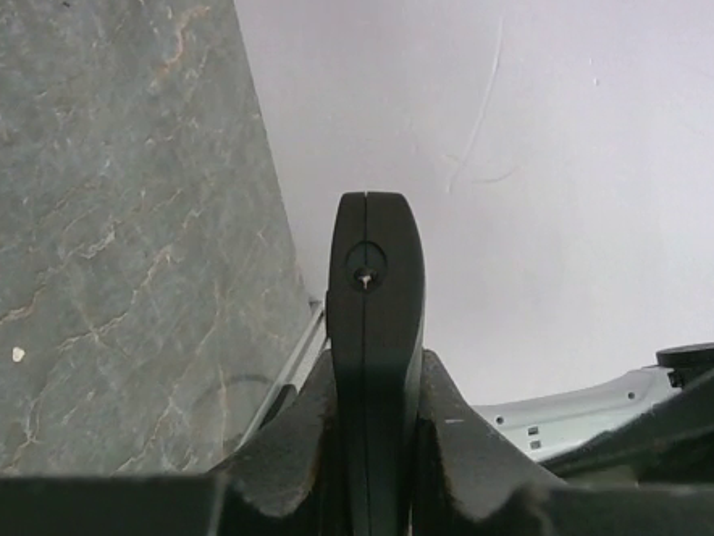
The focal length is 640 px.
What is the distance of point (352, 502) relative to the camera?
4.16 inches

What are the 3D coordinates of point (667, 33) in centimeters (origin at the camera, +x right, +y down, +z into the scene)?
(33.5, -25.4, 66.7)

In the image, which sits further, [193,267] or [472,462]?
[193,267]

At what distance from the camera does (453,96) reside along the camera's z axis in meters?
0.707

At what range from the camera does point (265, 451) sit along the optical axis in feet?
0.292

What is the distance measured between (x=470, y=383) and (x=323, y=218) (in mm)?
286

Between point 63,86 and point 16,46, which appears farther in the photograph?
point 63,86

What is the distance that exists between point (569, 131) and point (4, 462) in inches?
24.98

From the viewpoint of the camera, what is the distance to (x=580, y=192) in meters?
0.727

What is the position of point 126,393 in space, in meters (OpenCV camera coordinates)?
(-0.125, 0.068, 0.349)

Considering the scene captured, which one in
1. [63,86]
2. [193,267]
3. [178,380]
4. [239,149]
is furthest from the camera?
[239,149]

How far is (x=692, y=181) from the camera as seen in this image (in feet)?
2.327

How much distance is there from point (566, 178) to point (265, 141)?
13.50 inches

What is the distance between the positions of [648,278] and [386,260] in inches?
29.33

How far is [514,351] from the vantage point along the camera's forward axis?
0.794 meters

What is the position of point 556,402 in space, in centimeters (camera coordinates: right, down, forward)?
(15.6, 10.6, 48.5)

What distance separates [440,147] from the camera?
725 millimetres

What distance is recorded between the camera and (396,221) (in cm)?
9.5

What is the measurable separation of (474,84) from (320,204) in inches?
8.70

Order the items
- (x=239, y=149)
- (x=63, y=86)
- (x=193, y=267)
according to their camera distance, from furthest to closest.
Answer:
(x=239, y=149), (x=193, y=267), (x=63, y=86)

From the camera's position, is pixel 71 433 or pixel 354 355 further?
pixel 71 433

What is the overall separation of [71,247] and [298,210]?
438 millimetres

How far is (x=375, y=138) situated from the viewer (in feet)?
2.382
